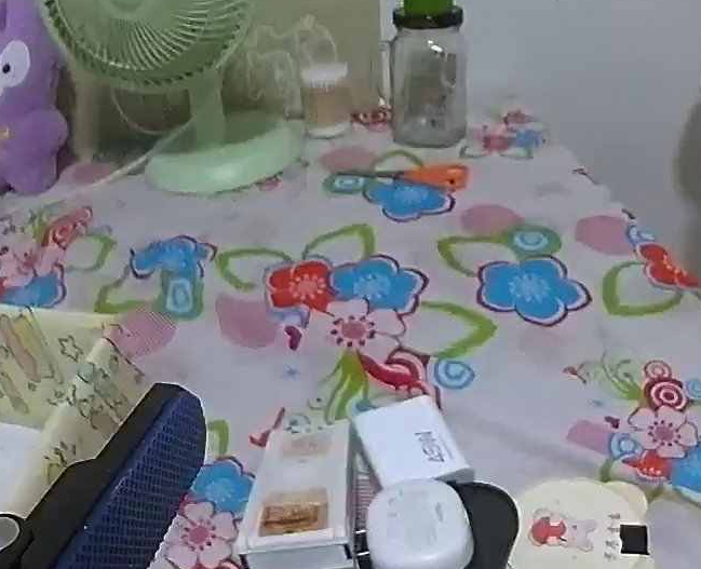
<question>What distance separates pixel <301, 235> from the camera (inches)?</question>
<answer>around 21.8 in</answer>
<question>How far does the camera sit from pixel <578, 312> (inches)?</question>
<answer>around 17.2 in</answer>
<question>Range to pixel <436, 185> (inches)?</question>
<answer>around 23.8 in</answer>
